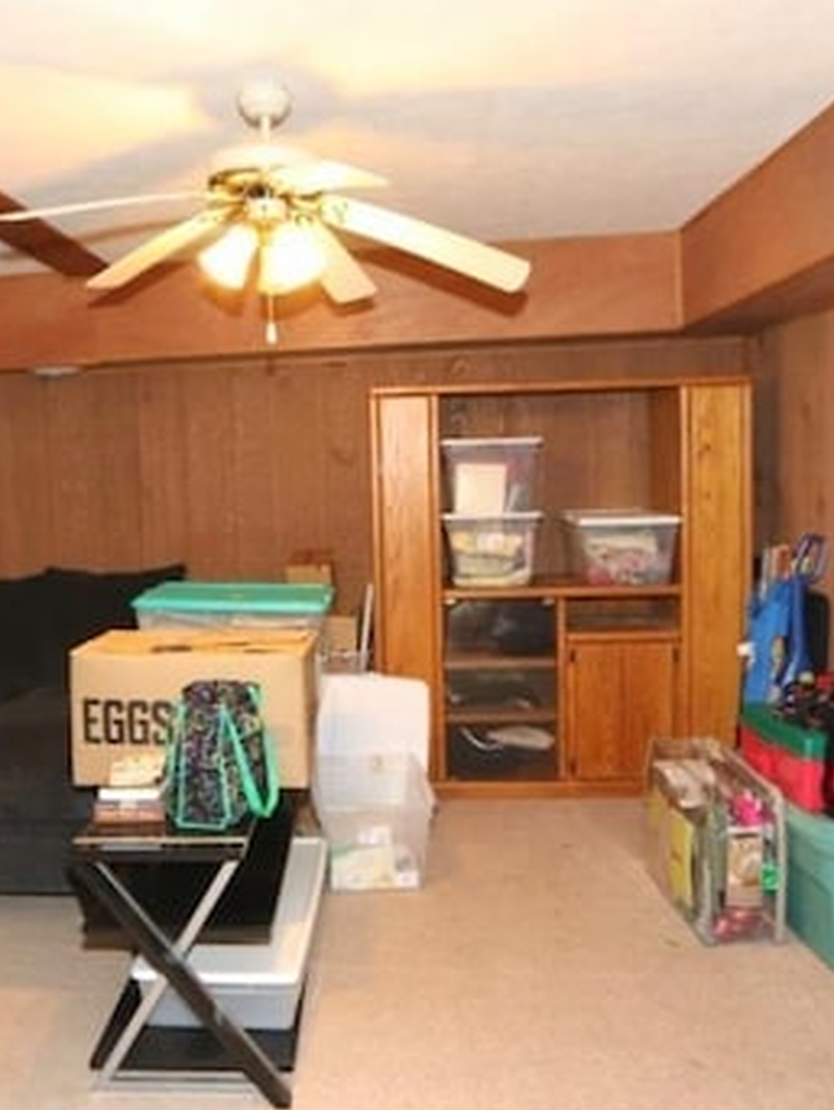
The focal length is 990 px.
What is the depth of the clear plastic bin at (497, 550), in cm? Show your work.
Endpoints: (446, 548), (537, 548)
True span ~ 36.2 cm
Span in the image = 537 - 446 = 91 px
Depth = focal length * true span / span in the image = 990 * 36.2 / 91 = 393.8 cm
